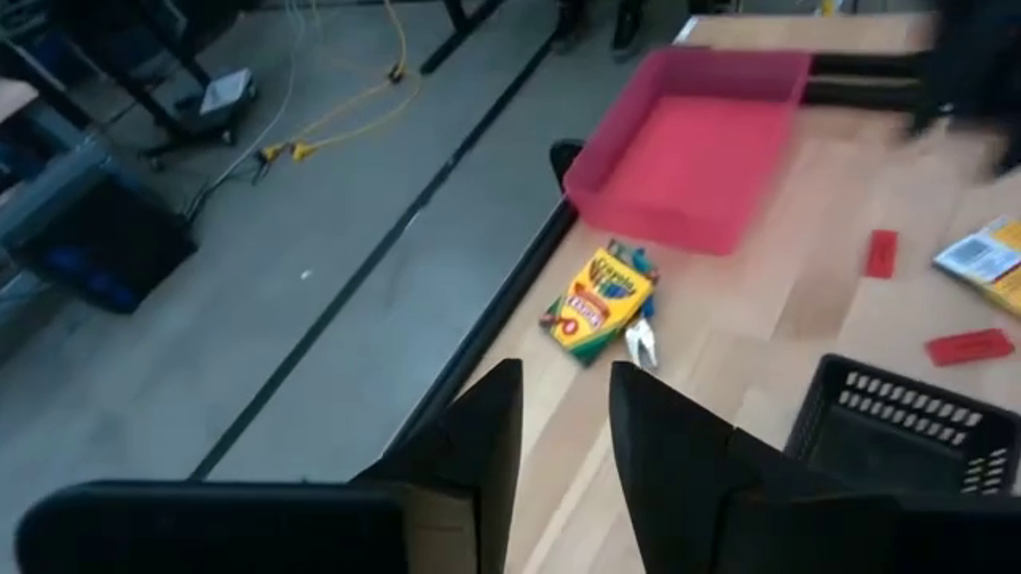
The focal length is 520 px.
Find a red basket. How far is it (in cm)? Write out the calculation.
Location: (672, 174)
Endpoints: (609, 112), (778, 164)
Span in the image = sqrt((778 - 609)^2 + (164 - 112)^2) = 177 px
True span: about 20.0 cm
Distance = focal length * true span / span in the image = 520 * 20.0 / 177 = 58.8 cm
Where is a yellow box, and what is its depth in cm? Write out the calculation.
Location: (586, 318)
Endpoints: (563, 345), (629, 267)
Span in the image = sqrt((629 - 563)^2 + (345 - 267)^2) = 102 px
True span: about 9.9 cm
Distance = focal length * true span / span in the image = 520 * 9.9 / 102 = 50.5 cm
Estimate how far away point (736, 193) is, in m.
0.559
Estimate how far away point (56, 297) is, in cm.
265.7
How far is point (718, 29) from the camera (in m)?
0.746
